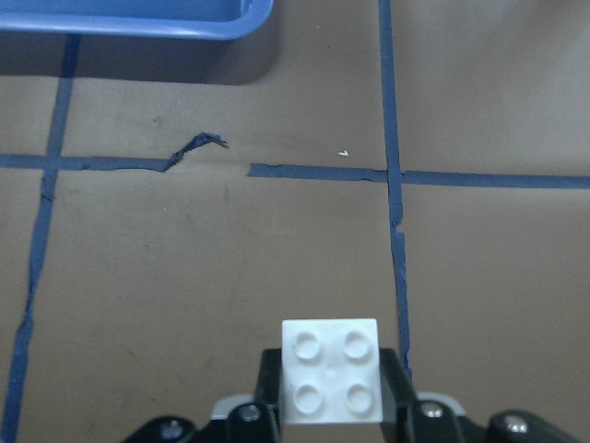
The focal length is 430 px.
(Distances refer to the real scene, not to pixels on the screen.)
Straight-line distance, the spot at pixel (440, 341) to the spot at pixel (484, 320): 3.4 centimeters.
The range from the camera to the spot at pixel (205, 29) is 28.9 centimeters.
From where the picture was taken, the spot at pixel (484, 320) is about 28.5 centimeters away.
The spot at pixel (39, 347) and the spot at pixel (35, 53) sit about 21.0 centimeters from each other.
